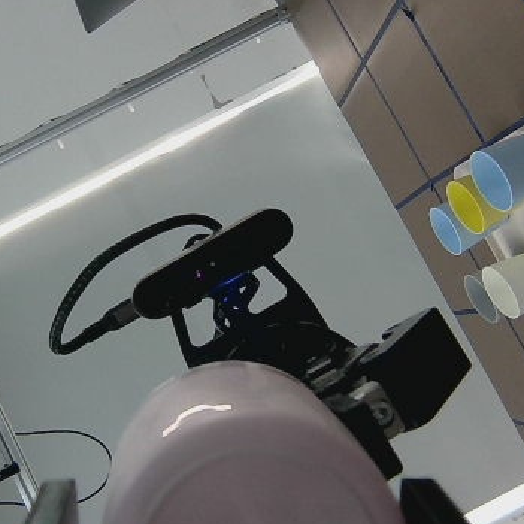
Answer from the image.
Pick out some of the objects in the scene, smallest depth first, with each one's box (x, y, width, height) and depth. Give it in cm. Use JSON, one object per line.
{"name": "yellow cup", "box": [446, 175, 62, 59], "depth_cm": 88.8}
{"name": "blue cup", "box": [428, 202, 63, 53], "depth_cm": 97.8}

